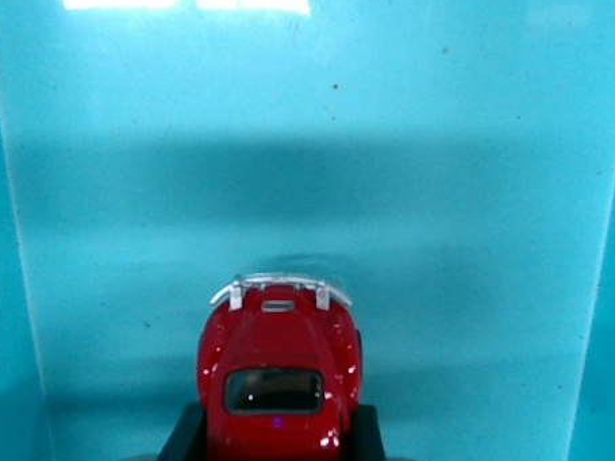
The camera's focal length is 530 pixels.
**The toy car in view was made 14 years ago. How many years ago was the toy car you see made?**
The toy car was made 14 years ago.

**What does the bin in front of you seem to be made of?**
Smooth plastic

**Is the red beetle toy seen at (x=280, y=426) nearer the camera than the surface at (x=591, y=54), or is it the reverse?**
The red beetle toy seen at (x=280, y=426).

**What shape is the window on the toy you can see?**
It is a wide rectangle with rounded corners.

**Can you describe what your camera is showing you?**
A red toy car with a silver bumper sits between dark gripper fingers above the floor of a light blue bin.

